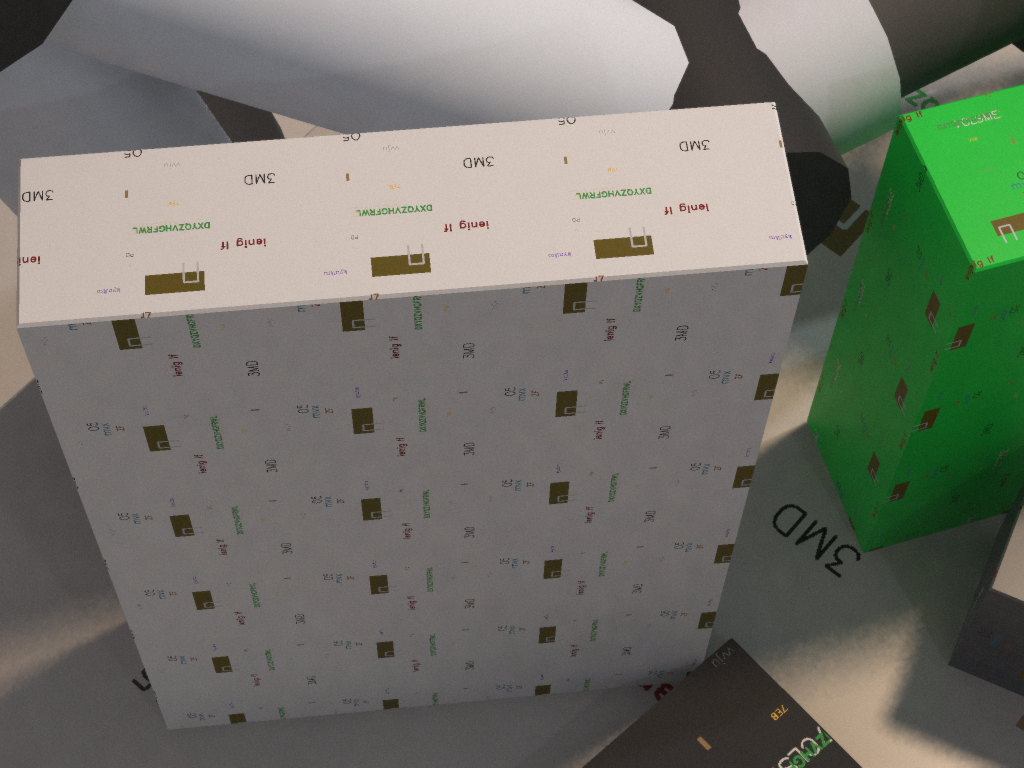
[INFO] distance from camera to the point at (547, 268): 51.7 cm
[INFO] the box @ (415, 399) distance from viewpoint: 56.0 cm
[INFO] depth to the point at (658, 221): 52.4 cm
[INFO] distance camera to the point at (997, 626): 73.4 cm
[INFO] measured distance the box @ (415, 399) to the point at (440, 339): 3.2 cm
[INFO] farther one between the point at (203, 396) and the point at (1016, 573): the point at (1016, 573)
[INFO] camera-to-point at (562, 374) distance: 55.6 cm
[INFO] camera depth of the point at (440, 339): 53.3 cm
